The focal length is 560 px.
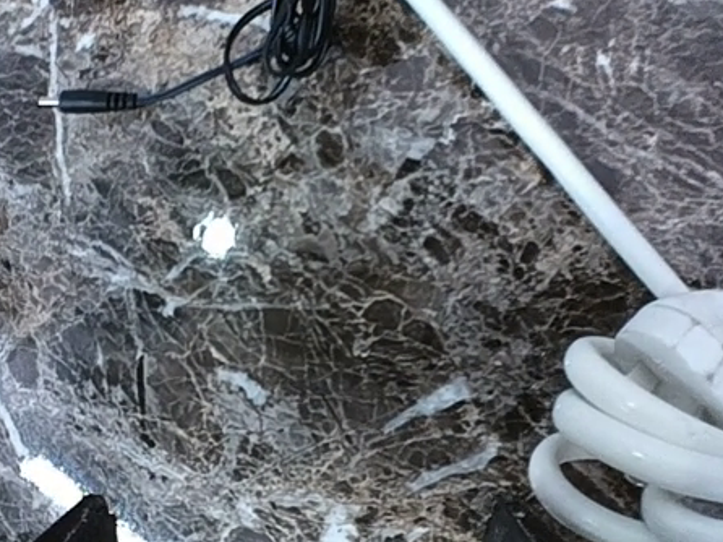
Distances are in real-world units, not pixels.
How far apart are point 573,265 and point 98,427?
14.0 centimetres

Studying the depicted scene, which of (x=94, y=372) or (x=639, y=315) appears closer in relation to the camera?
(x=639, y=315)

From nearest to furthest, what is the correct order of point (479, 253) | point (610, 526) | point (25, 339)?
point (610, 526)
point (479, 253)
point (25, 339)

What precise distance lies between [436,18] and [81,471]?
166 millimetres

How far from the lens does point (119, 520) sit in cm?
14.3

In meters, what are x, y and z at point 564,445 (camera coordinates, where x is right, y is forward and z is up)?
(0.047, 0.118, -0.040)

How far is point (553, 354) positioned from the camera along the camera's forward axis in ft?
0.42

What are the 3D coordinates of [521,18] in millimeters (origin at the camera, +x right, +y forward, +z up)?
(46, 141, 70)

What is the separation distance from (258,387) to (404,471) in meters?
0.04

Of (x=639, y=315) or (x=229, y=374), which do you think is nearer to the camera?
(x=639, y=315)

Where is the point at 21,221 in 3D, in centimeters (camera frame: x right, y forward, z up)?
(-11.7, 16.7, 1.6)

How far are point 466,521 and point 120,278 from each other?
117 mm

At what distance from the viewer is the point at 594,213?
0.407ft

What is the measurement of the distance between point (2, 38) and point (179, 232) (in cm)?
13.6

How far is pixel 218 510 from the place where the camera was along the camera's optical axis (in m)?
0.14

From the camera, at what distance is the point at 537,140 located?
12.7 cm

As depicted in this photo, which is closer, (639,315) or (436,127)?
(639,315)

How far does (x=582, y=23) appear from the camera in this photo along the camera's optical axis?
13.7cm

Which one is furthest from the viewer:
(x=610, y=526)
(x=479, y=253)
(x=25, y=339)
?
(x=25, y=339)

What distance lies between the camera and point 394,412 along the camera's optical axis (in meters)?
0.13

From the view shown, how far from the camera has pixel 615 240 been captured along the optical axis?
123 mm

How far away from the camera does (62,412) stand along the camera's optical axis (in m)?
0.15

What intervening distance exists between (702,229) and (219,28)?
0.499 feet
